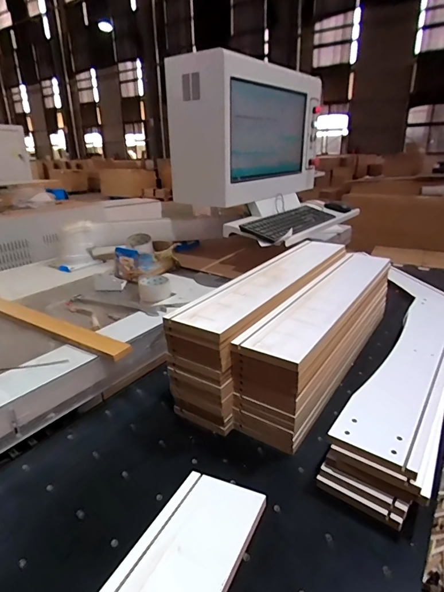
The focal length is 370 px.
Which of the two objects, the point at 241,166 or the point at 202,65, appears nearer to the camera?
the point at 202,65

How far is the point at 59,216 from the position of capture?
2.685 m

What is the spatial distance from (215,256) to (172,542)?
103.2 cm

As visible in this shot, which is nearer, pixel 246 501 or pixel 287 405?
pixel 246 501

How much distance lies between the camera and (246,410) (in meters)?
0.645

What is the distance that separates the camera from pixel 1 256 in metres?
2.355

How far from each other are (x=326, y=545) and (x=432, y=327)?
1.757ft

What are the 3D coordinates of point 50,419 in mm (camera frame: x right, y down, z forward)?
(-301, 216, 645)

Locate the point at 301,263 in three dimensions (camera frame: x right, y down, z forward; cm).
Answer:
(20.2, -8.2, 93.4)

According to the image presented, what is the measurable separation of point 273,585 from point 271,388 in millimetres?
249

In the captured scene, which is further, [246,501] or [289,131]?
[289,131]

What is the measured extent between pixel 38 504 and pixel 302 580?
381 mm

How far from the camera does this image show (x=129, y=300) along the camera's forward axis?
99.2 cm

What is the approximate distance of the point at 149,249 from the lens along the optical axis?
1.205 m

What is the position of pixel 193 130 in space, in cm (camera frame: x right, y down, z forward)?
(-8.5, -49.5, 109.7)

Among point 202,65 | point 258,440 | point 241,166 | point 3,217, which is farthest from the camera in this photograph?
point 3,217

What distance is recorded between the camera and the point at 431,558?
100.7 cm

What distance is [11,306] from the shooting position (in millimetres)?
892

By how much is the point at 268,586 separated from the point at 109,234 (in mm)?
1102

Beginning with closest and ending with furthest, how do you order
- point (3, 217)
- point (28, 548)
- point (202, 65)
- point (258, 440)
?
point (28, 548), point (258, 440), point (202, 65), point (3, 217)

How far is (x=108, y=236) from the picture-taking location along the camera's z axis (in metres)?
1.271

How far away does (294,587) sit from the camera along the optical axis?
0.431 m

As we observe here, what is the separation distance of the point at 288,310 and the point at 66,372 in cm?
43.0
